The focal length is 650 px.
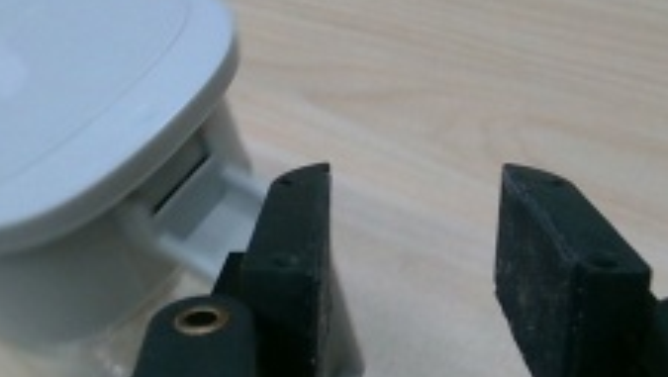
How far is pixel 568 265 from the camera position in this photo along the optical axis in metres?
0.074

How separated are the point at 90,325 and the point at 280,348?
0.075 meters

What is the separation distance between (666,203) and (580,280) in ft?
0.584

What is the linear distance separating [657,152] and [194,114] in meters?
0.192

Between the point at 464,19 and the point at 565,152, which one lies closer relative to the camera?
the point at 565,152

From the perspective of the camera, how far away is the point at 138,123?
11.5 cm

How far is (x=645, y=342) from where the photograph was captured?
72mm

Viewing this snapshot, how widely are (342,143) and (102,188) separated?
0.158 meters

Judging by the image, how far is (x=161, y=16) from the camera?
0.133 m

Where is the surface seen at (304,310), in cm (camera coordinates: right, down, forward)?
(-0.3, 1.4, 7.4)

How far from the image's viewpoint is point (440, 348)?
0.656 ft

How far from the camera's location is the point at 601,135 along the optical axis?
24.9 cm

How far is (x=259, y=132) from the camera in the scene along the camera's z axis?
26.9 centimetres

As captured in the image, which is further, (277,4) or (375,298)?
(277,4)

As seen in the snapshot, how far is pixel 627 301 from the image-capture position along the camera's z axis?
0.073 meters

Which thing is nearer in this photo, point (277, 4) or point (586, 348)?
point (586, 348)

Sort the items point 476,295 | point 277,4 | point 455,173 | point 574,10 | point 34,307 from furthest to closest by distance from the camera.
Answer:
point 277,4 → point 574,10 → point 455,173 → point 476,295 → point 34,307

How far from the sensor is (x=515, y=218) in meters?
0.095

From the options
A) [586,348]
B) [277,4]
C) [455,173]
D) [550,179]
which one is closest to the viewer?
[586,348]

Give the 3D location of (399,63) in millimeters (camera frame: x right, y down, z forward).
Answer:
(30, -56, 287)

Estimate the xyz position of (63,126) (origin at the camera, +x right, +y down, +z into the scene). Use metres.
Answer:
(-0.048, -0.011, 0.116)

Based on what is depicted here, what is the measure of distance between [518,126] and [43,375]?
0.632 ft

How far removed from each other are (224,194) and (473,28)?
0.653 ft
